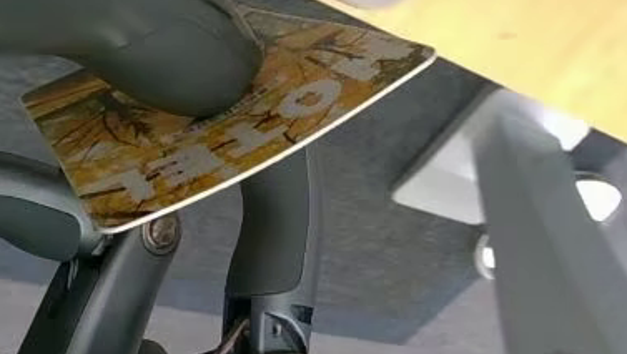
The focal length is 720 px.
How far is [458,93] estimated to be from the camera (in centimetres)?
140.0

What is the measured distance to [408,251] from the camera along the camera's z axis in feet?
5.645

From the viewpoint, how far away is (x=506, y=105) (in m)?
1.424

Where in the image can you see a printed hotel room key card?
(251, 142)

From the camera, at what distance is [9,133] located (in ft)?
4.063

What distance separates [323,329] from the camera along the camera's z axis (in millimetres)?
1876

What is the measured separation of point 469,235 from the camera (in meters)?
1.727

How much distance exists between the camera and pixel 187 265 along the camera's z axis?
1.581 meters

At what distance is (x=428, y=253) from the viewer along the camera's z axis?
1.740 m
